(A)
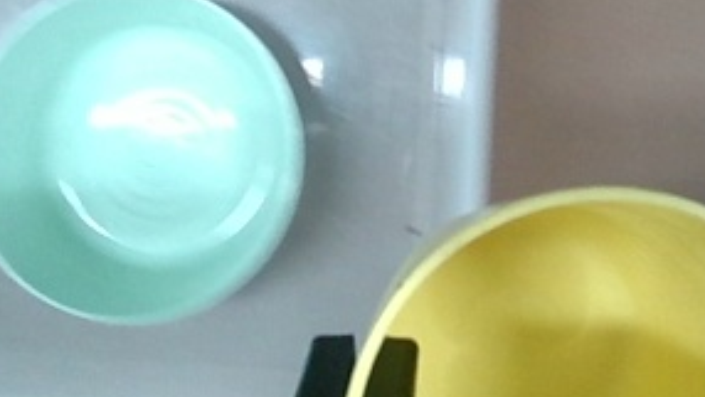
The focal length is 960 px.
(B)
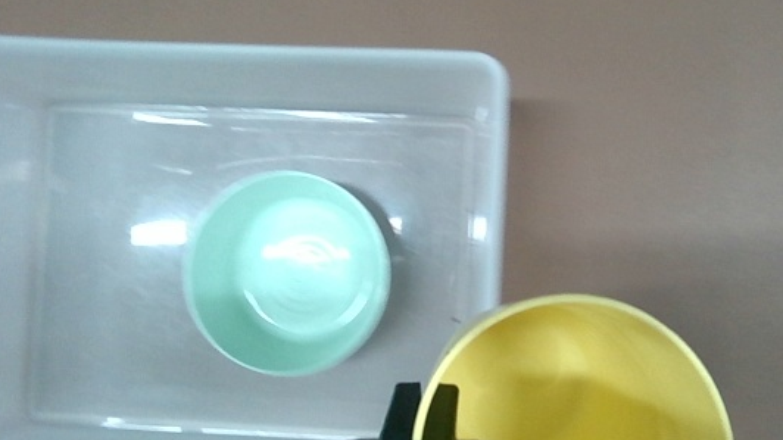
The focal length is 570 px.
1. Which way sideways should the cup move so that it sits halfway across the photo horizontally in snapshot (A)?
Left.
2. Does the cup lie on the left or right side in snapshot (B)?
Right.
